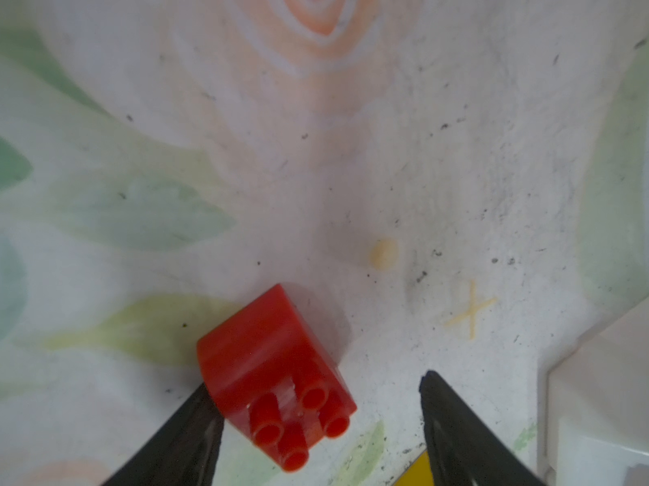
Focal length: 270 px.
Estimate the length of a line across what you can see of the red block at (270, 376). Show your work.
Physical size ≈ 5.0 cm
Edge pixels: (229, 317), (316, 443)
Size in pixels = √((316 − 229)² + (443 − 317)²) = 153 px
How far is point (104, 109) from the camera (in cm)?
6.5
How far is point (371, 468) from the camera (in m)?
0.142
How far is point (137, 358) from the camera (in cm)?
8.4
